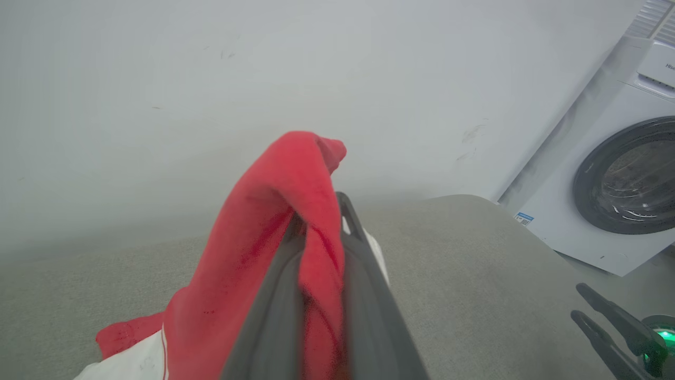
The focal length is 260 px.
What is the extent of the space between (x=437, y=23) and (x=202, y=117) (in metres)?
0.48

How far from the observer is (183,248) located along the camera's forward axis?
38.7 cm

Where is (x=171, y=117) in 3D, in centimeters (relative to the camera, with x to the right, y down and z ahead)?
(-27.5, -10.9, 42.5)

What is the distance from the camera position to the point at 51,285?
0.973 ft

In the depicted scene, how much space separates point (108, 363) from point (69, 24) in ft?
1.35

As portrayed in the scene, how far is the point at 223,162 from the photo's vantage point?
508 mm

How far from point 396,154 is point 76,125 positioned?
63.2 centimetres

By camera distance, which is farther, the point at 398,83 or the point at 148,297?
the point at 398,83

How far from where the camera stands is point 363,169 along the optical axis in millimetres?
657

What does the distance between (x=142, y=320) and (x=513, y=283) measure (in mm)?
590

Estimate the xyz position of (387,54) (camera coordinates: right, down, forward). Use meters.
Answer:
(0.101, -0.248, 0.496)

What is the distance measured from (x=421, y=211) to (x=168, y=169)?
540 millimetres

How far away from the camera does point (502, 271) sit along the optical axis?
0.49 m

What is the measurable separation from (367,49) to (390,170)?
0.32 metres

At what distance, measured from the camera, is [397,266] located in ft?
1.45

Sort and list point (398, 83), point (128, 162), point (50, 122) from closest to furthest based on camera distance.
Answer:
point (50, 122) < point (128, 162) < point (398, 83)

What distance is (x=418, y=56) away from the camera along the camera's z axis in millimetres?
523

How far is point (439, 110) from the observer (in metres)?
0.63

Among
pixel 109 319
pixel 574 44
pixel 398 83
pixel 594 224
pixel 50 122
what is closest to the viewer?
pixel 109 319

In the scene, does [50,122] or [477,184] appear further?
[477,184]

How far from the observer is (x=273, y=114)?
0.49 meters

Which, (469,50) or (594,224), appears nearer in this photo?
(469,50)

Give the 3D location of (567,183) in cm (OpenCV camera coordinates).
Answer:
(95.6, 0.5, 102.6)
